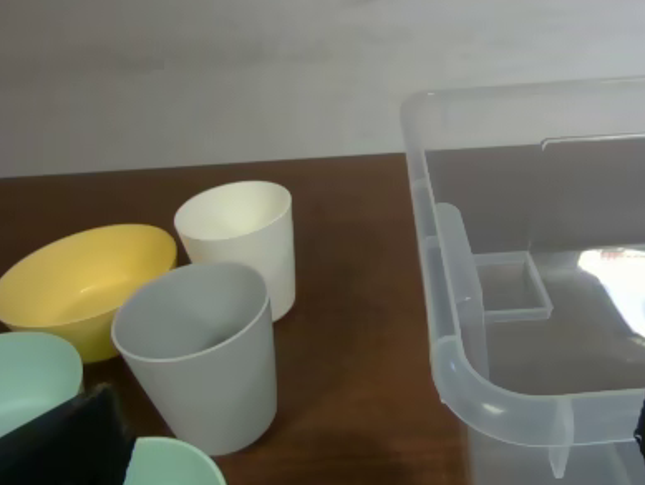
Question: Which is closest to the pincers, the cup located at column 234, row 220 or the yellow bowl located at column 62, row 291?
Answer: the cup

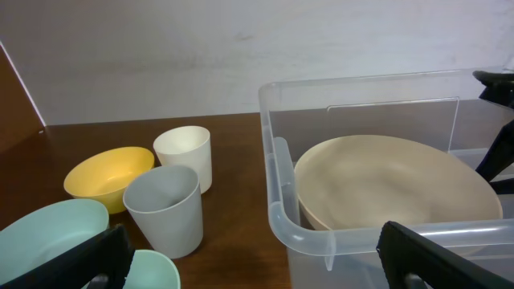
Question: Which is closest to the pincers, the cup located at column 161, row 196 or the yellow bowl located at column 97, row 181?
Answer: the cup

